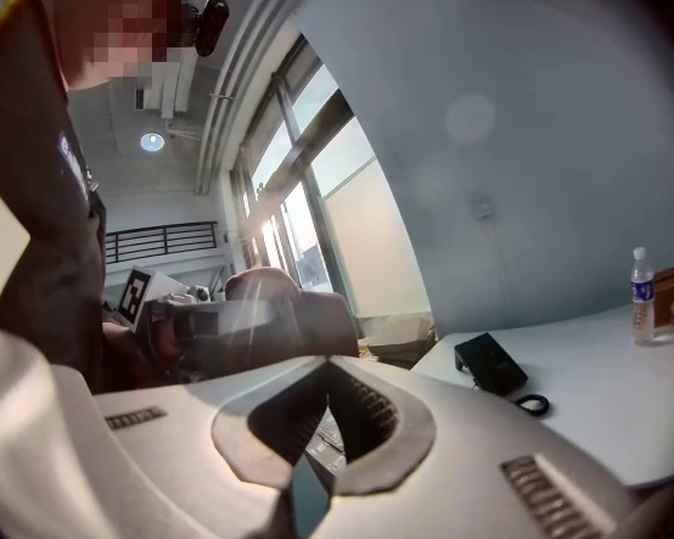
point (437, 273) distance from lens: 83 cm
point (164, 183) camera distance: 311 cm
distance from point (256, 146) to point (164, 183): 273 cm
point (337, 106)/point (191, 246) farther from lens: point (191, 246)
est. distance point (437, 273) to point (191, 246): 486 cm
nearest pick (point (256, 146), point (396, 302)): point (396, 302)
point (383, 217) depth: 133 cm
